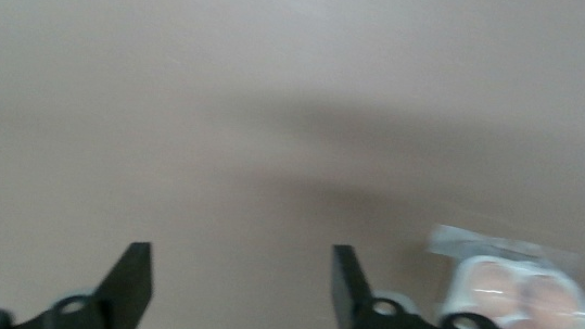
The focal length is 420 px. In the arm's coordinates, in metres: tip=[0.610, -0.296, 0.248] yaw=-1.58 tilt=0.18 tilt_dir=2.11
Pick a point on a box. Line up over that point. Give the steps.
Box: pixel (514, 299)
Going straight down, the gripper lands at: (298, 118)
Gap right in the image: about 0.199 m
Gap up in the image: about -0.160 m
Image right, in the arm's axes = (cos(yaw), sin(yaw)) = (cos(-1.58), sin(-1.58)) = (-0.009, -1.000)
Image up, in the arm's axes = (-sin(yaw), cos(yaw)) = (1.000, -0.009)
Move = gap right * image right + gap up * image up = 0.199 * (-0.009, -1.000) + (-0.160) * (1.000, -0.009) = (-0.162, -0.198) m
Target = tip + move = (0.610, -0.296) + (-0.162, -0.198) = (0.448, -0.494) m
Distance to move = sqrt((-0.162)^2 + (-0.198)^2) = 0.256 m
Lined up before moving (within 0.02 m)? 0.256 >= 0.02, so no
